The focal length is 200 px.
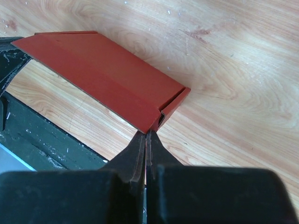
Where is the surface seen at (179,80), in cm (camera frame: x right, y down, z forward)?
(3.1, -3.3, 21.3)

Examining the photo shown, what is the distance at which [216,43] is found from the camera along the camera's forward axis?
187 mm

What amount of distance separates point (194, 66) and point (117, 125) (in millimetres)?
125

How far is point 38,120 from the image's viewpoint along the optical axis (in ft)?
1.056

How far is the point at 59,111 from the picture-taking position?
29.8cm

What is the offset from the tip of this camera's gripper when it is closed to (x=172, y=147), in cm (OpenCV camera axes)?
(3.6, 2.6, 9.5)

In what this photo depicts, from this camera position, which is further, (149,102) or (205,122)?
(205,122)

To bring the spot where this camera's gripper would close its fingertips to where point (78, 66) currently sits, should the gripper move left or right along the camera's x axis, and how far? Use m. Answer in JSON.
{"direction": "left", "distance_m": 0.044}

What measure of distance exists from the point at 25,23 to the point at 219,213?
0.329 m

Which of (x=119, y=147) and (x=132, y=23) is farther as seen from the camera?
(x=119, y=147)

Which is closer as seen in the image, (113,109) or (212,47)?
(113,109)

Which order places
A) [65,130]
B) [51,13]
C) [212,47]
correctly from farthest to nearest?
[65,130] → [51,13] → [212,47]

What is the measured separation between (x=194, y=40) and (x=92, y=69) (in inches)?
4.06

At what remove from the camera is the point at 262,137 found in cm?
20.0

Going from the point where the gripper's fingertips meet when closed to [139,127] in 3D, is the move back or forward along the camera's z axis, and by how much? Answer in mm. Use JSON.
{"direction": "back", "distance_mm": 21}

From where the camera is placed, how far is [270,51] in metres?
0.173

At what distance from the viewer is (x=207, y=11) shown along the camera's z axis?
181 mm

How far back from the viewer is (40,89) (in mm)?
300

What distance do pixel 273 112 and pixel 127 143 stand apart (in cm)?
17.1

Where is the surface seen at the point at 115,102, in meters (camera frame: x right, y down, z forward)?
(-0.024, -0.006, 0.137)

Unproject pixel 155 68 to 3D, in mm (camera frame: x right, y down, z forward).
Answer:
(7, -47, 218)

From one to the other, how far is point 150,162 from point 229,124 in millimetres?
147

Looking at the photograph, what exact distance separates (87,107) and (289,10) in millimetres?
240

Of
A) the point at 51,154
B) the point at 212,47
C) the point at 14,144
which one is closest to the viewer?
the point at 212,47

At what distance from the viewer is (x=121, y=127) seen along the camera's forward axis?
264 mm

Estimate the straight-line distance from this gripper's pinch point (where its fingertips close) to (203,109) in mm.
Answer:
94

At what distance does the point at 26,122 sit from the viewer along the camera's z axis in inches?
13.22
